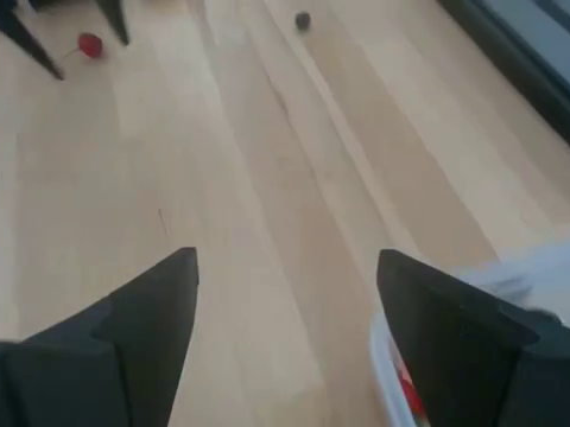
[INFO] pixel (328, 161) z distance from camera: 30.6 cm
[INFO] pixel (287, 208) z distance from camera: 28.7 cm
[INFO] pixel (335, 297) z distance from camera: 25.5 cm
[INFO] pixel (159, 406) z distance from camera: 7.8 cm
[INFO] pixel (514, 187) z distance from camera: 29.3 cm
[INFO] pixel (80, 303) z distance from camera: 25.2 cm
